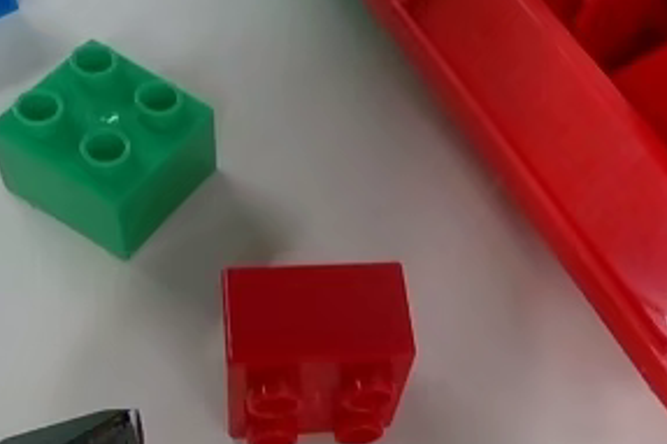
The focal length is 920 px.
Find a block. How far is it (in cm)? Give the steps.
Location: (105, 142)
Edge pixels: (21, 95), (186, 195)
Span in pixels = sqrt((186 - 21)^2 + (195 - 95)^2) = 193 px
Actual span ≈ 3.7 cm
Depth = focal length * actual span / span in pixels = 920 * 3.7 / 193 = 17.6 cm
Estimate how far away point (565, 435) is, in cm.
18.4
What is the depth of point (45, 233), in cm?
18.9
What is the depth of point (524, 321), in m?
0.195
